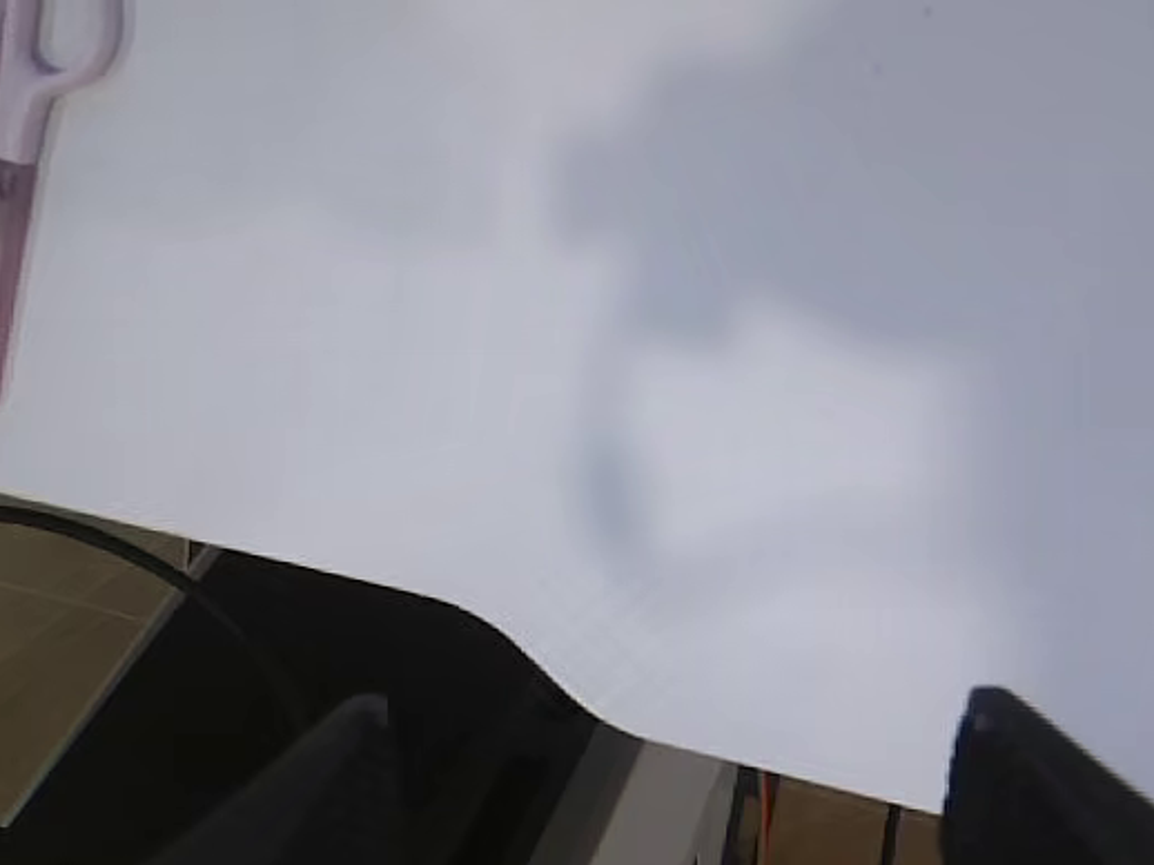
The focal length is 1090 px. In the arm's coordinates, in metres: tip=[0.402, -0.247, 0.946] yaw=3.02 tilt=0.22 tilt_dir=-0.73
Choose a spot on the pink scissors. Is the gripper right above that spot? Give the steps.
Pink scissors: pixel (12, 88)
Going straight down, the gripper lands at: (767, 413)
Error right in the picture ≈ -0.188 m
Error up in the picture ≈ 0.074 m
Picture right, in the arm's axes = (cos(yaw), sin(yaw)) = (cos(3.02), sin(3.02)) = (-0.993, 0.121)
Picture up, in the arm's axes = (-sin(yaw), cos(yaw)) = (-0.121, -0.993)
Move = error right · picture right + error up · picture up = -0.188 · (-0.993, 0.121) + 0.074 · (-0.121, -0.993) = (0.178, -0.096) m
Target = tip + move = (0.402, -0.247) + (0.178, -0.096) = (0.580, -0.343) m
Distance to move = √(0.178² + (-0.096)²) = 0.202 m
Lined up (within 0.02 m)? 0.202 ≥ 0.02, so no
